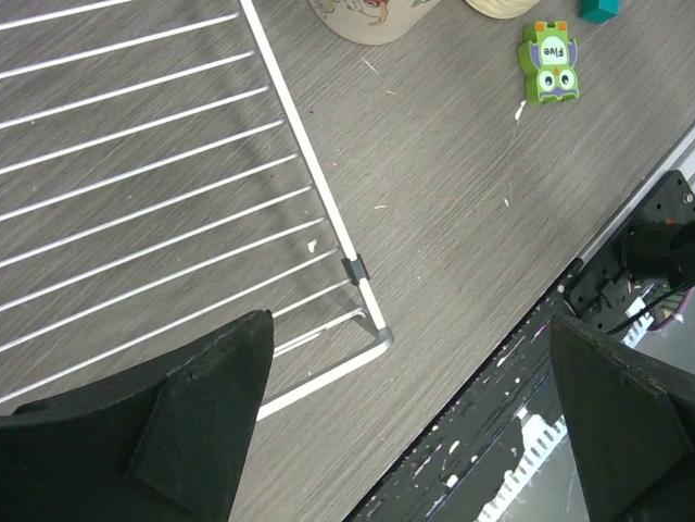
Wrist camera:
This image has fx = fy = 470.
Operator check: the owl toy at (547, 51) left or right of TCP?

Right.

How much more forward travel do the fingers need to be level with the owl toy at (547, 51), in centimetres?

Roughly 34 cm ahead of the tips.

